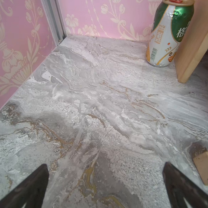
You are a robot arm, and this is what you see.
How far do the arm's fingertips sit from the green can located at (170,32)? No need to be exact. 10 inches.
